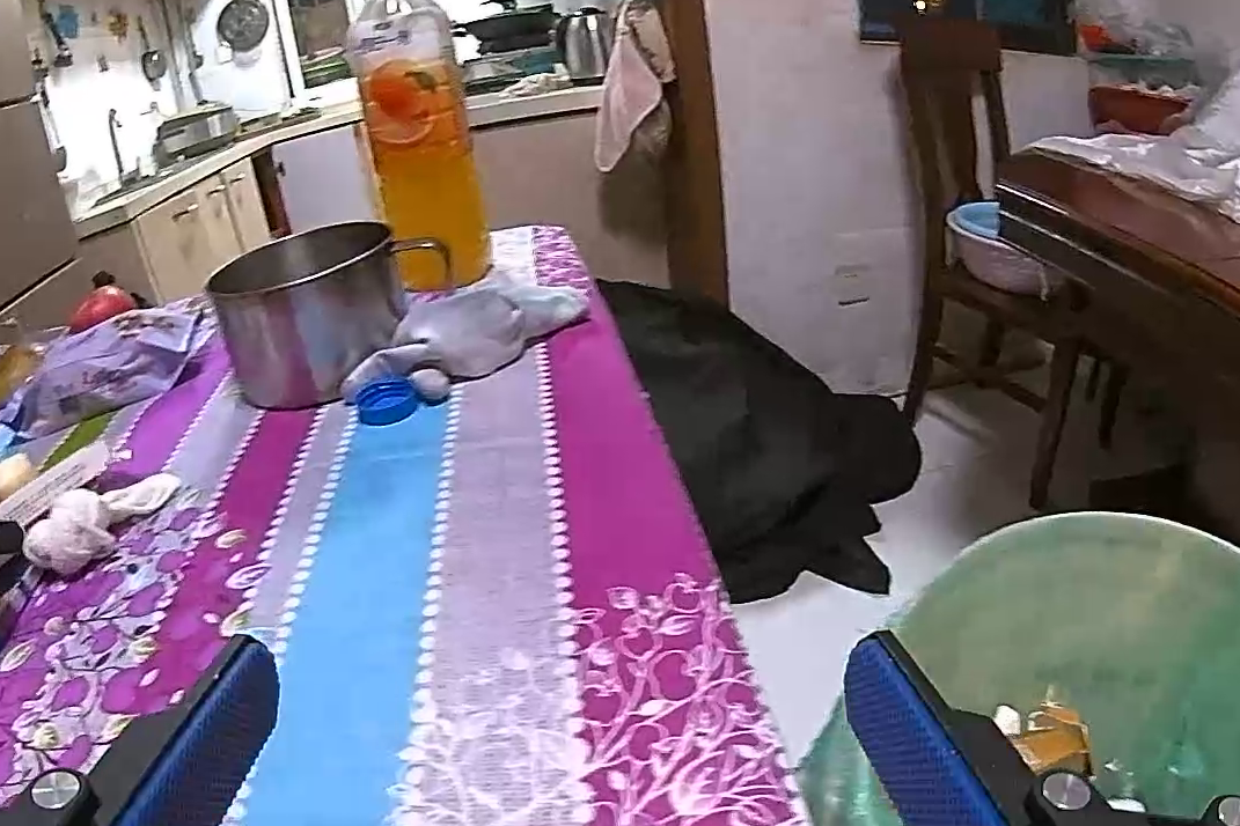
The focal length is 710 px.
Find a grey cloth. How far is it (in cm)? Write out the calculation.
Location: (484, 329)
Opposite edges: (342, 391), (551, 286)
Size in pixels = √((551 − 342)² + (391 − 286)²) = 234 px
Real size ≈ 16.2 cm
Depth = focal length × real size / size in pixels = 710 × 16.2 / 234 = 49.2 cm
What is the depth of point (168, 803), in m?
0.071
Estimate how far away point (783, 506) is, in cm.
125.8
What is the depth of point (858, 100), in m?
1.339
